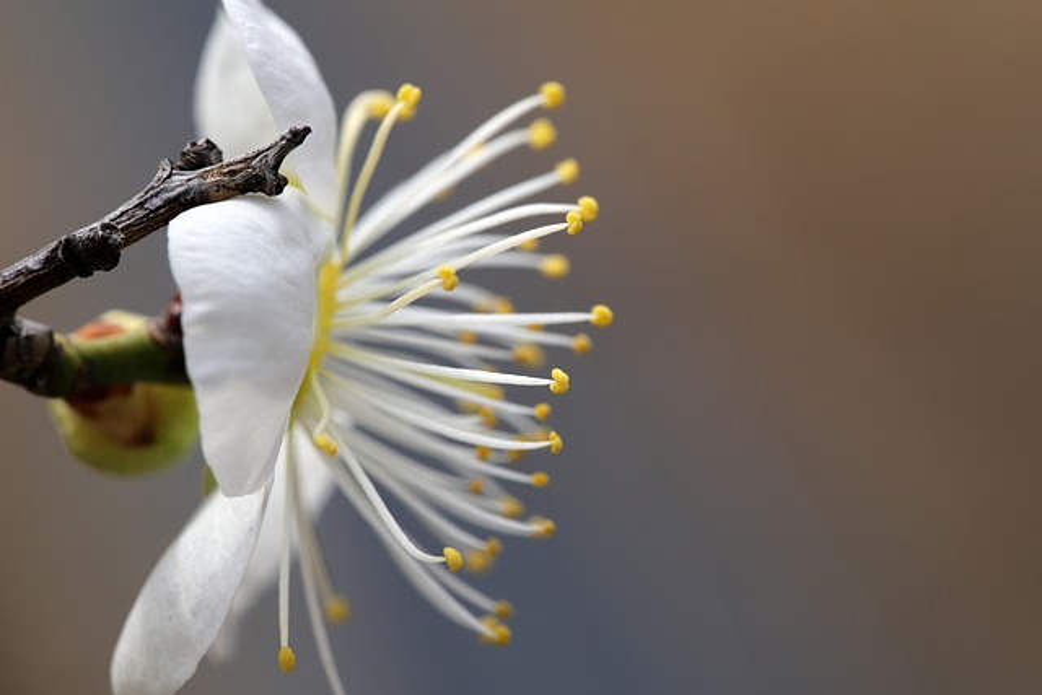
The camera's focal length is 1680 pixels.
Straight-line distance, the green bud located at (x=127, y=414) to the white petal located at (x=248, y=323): 0.6 inches.
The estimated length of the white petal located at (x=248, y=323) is 0.4 inches.
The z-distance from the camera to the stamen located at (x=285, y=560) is 2.6 inches.
